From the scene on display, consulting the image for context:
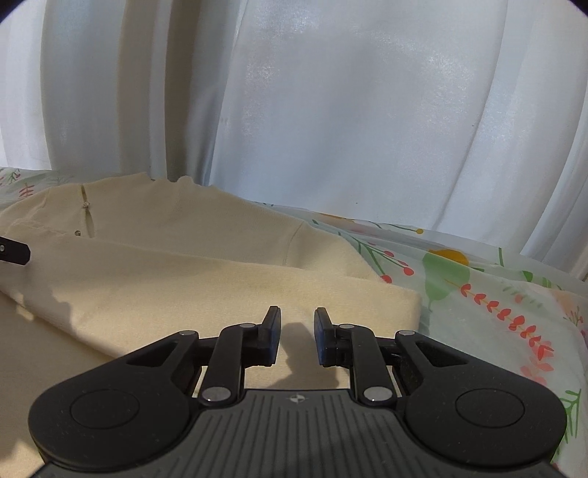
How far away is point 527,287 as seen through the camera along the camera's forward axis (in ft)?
0.82

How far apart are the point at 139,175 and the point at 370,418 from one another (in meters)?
0.37

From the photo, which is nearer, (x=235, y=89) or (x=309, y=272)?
(x=309, y=272)

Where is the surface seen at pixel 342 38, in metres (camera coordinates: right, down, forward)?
(0.051, -0.238, 0.240)

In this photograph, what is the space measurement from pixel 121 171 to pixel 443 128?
0.46m

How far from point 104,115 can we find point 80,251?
23.6 centimetres

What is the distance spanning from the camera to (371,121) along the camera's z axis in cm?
30.2

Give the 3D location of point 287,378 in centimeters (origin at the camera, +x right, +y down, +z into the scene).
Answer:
(-0.6, 7.4, 14.6)

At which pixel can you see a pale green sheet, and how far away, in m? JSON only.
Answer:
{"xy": [478, 287], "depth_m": 0.249}

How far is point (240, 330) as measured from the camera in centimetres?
9.2

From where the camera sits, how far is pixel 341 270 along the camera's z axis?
214 millimetres

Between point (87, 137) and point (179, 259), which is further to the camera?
point (87, 137)

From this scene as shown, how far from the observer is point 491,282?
0.833 feet

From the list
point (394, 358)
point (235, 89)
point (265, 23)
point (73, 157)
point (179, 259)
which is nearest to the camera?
point (394, 358)

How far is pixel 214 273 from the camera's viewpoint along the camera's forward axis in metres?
0.20

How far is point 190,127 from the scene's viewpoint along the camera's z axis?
320mm

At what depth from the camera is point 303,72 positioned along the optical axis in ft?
0.89

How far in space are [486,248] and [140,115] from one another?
543mm
